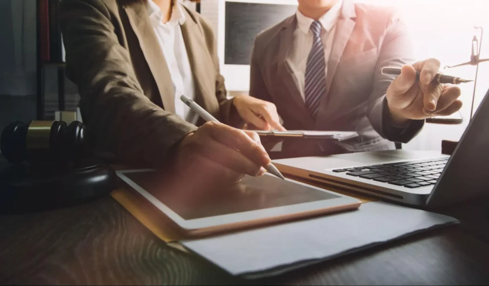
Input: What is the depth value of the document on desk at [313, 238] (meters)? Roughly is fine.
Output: 0.32
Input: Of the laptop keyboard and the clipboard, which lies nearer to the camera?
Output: laptop keyboard
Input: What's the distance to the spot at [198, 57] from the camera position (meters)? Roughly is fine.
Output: 0.91
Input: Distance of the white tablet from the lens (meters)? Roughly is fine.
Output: 0.39
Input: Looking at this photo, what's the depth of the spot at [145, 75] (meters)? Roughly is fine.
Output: 0.77
